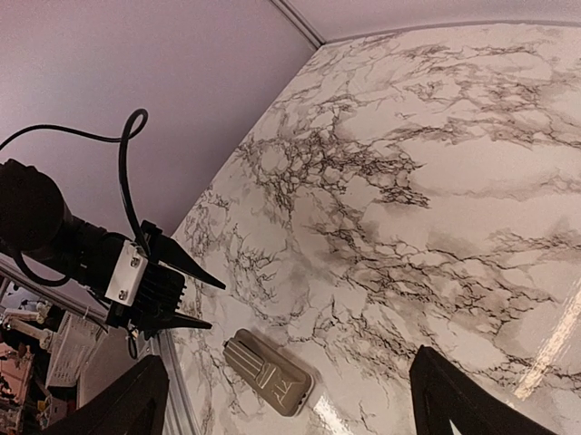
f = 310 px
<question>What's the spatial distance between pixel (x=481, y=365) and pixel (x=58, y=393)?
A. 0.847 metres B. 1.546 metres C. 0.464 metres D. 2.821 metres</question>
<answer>D</answer>
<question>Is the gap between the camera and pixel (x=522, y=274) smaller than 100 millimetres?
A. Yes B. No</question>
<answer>B</answer>
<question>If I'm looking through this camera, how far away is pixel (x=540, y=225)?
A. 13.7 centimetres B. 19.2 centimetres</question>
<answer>B</answer>
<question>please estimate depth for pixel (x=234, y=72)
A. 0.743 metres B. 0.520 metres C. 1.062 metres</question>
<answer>A</answer>
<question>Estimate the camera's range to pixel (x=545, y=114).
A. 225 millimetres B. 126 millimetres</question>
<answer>A</answer>
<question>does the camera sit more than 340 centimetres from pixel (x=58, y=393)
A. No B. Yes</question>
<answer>A</answer>
